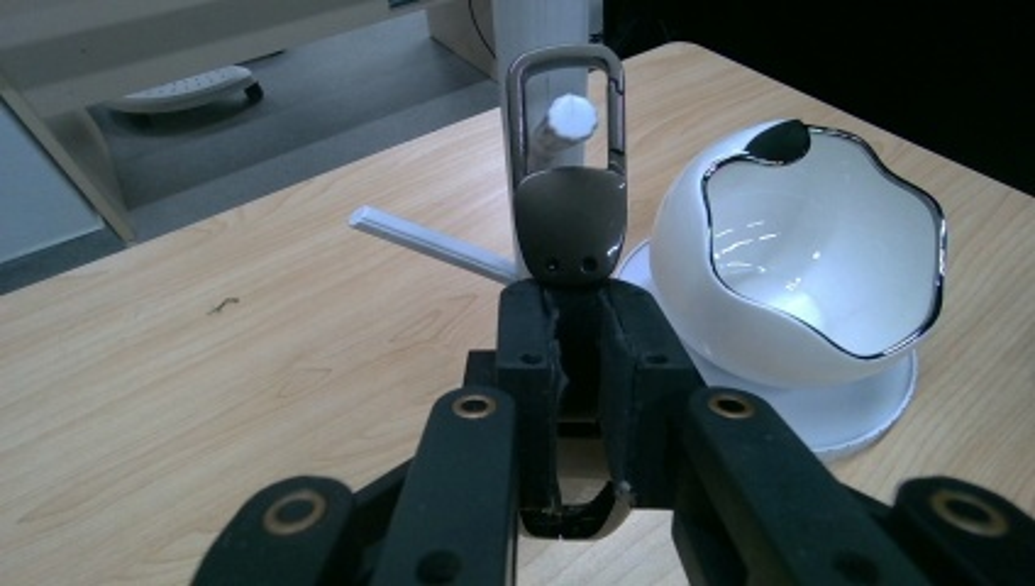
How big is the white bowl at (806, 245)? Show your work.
Real size ≈ 12.3 cm
Edges: (686, 168), (907, 353)
Apparent size = √((907 − 686)² + (353 − 168)²) = 288 px
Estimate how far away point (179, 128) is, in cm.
157.9
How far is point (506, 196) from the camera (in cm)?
40.8
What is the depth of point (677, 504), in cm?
8.0
